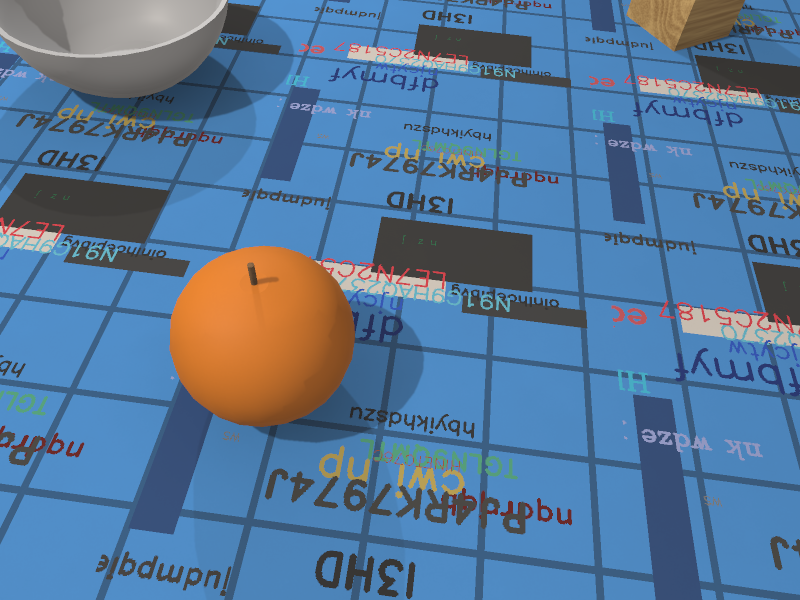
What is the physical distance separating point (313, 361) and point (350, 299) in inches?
3.43

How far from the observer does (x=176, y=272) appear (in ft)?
1.09

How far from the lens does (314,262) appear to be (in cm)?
26.7

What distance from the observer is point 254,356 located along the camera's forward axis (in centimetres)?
23.6

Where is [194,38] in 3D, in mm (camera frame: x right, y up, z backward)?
(-118, 150, -378)

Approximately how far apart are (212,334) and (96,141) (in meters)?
0.22

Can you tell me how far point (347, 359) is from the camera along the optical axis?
10.38 inches

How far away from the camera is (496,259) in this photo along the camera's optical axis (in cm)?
34.9

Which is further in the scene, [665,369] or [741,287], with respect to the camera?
[741,287]

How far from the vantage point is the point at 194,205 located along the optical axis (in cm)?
36.3

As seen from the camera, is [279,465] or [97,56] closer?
[279,465]

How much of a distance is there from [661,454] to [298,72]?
1.072 feet

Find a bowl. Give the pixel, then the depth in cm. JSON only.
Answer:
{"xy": [113, 35], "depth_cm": 45.1}

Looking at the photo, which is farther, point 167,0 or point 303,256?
point 167,0

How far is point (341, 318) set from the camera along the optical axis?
257 mm

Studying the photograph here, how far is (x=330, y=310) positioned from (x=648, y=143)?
267mm

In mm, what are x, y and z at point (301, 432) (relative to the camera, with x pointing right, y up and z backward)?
(-42, -57, -283)

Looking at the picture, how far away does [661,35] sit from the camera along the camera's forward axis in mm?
488
